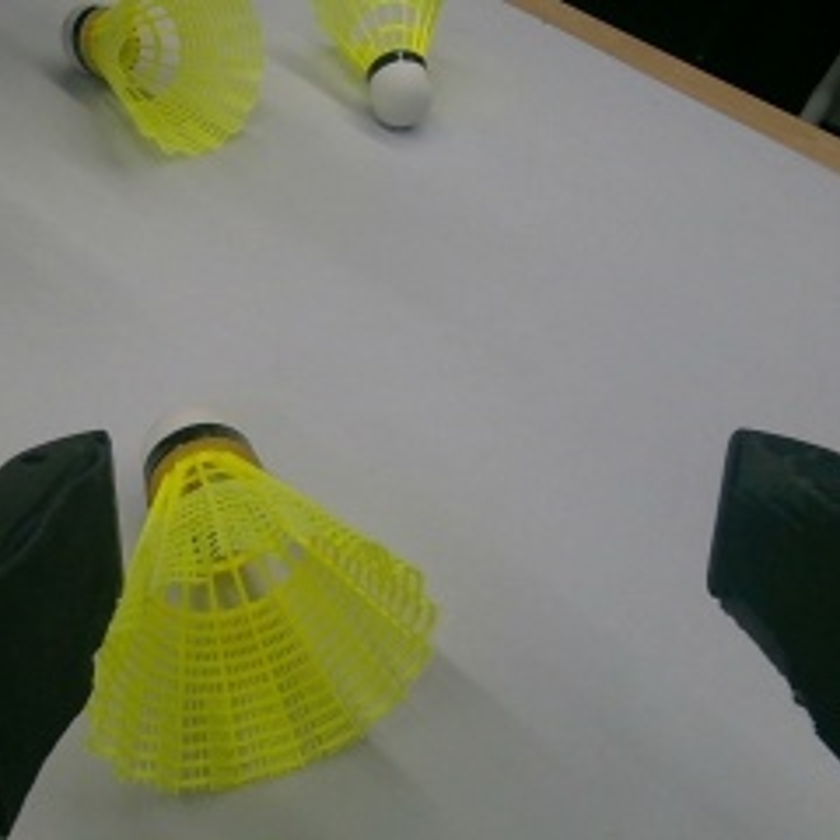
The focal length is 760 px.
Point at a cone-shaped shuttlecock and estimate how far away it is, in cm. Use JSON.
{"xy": [253, 621], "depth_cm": 17.1}
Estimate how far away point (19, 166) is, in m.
0.269
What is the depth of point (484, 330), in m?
0.255
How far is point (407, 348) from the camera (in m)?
0.243
